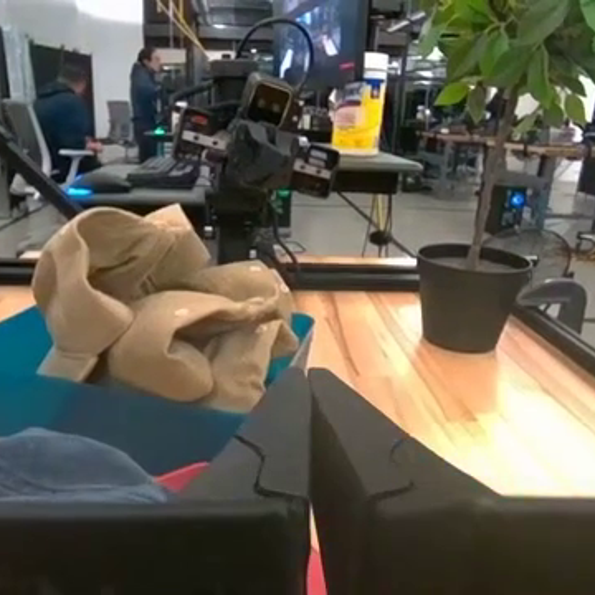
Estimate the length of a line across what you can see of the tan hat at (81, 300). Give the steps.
Real size ~ 10.2 cm
Endpoints: (74, 219), (89, 372)
Size in the image = sqrt((89 - 74)**2 + (372 - 219)**2) = 154 px
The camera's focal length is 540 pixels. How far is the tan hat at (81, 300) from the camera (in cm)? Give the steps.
Depth = focal length * real size / size in the image = 540 * 10.2 / 154 = 35.8 cm
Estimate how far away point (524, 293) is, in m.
0.677
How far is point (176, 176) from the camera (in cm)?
120.9
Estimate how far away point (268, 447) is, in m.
0.070
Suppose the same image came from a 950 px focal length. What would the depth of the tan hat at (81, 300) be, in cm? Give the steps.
Depth = focal length * real size / size in the image = 950 * 10.2 / 154 = 62.9 cm
